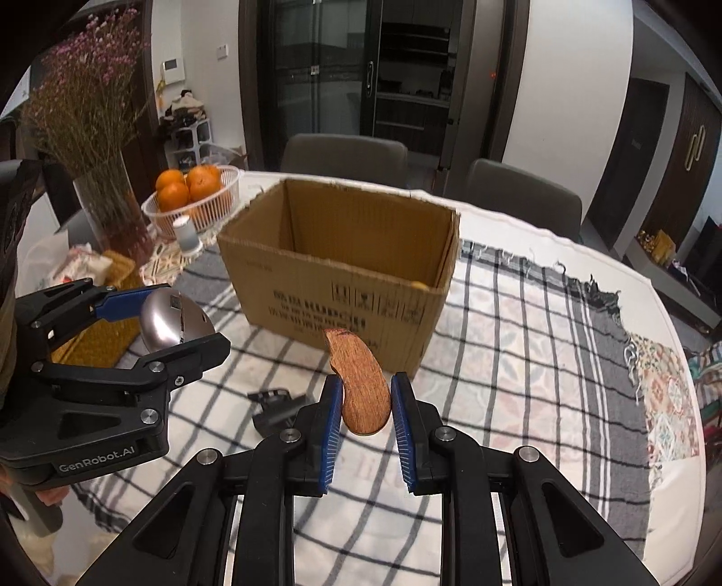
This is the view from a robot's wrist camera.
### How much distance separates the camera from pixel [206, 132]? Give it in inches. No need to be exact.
around 54 inches

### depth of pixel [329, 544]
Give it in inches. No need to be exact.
around 8 inches

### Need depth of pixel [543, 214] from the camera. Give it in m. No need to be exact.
around 0.62 meters

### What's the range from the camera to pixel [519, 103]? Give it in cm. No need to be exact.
around 89 centimeters

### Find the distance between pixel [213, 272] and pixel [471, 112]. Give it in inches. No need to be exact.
around 61 inches

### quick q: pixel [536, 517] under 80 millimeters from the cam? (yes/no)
yes

